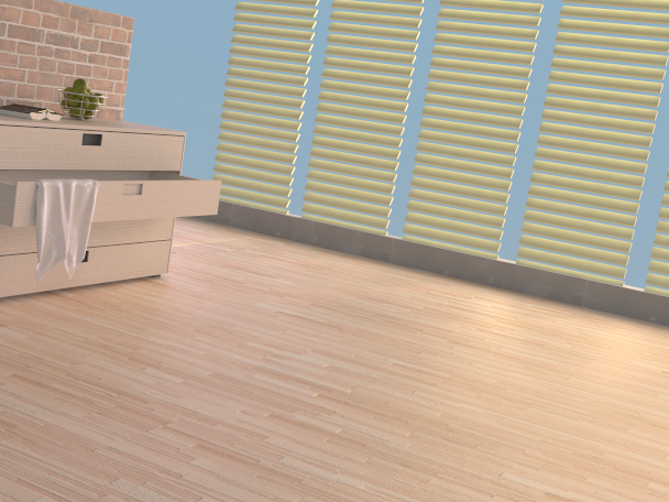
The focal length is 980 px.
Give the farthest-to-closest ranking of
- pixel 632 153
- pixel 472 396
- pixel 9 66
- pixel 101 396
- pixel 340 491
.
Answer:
pixel 632 153, pixel 9 66, pixel 472 396, pixel 101 396, pixel 340 491

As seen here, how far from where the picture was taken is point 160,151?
12.6 ft

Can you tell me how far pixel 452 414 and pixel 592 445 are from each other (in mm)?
384

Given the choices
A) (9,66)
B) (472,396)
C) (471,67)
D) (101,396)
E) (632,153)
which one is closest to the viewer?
(101,396)

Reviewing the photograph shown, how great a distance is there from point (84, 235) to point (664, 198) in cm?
285

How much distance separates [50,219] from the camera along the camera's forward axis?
3.04m

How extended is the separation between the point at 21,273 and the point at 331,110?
102 inches

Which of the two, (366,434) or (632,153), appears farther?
(632,153)

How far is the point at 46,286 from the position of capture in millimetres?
3411

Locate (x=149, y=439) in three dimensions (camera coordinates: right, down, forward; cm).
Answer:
(-43, 43, 223)

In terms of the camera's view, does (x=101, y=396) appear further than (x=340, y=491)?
Yes

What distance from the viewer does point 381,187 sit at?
539 centimetres

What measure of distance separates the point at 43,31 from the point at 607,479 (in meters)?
2.65

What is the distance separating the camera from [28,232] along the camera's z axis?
3.27 metres

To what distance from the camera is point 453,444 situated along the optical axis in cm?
254

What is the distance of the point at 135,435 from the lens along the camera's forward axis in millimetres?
2244

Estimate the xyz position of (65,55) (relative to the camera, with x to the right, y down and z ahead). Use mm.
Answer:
(-1091, -792, 3894)

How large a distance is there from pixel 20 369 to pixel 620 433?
170 cm

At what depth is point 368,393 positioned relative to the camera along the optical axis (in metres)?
2.87

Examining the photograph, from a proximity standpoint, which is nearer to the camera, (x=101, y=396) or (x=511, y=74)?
(x=101, y=396)

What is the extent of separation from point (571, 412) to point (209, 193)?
5.33 feet

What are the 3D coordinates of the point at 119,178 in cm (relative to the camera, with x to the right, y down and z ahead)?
(-86, -29, 386)

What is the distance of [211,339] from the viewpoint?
10.5 ft
